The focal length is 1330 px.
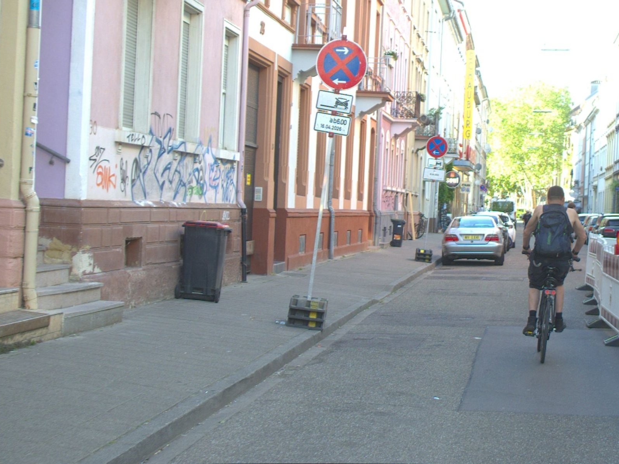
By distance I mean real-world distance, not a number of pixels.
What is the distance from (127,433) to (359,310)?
10.0 m

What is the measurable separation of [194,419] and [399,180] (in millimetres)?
37248

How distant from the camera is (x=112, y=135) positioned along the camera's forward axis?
14480 millimetres

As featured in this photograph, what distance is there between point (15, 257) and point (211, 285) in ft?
18.8

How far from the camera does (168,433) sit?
833 centimetres

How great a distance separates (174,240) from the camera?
668 inches

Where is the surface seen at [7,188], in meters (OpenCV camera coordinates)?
(-2.71, -0.38, 11.89)

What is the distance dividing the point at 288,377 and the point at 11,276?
2.63 m

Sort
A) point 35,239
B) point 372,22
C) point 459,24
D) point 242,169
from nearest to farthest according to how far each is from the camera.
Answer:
point 35,239
point 242,169
point 372,22
point 459,24

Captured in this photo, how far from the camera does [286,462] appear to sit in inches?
305

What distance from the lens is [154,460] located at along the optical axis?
7.88 metres

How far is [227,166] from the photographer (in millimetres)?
20057

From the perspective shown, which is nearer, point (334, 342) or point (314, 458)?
point (314, 458)

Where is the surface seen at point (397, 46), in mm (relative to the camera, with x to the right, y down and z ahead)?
(2876, -6060, 43532)

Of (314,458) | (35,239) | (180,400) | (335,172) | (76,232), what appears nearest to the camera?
(314,458)

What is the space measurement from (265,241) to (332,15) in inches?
288

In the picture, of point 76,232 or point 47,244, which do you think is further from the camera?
point 76,232

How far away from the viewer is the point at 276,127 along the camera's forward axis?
24.1 metres

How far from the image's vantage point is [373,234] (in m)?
38.9

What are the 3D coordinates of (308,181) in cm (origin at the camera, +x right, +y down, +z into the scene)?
(-2, -108, 2846)

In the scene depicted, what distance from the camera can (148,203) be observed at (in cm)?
1568

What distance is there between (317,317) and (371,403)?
17.2 feet

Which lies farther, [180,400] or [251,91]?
[251,91]
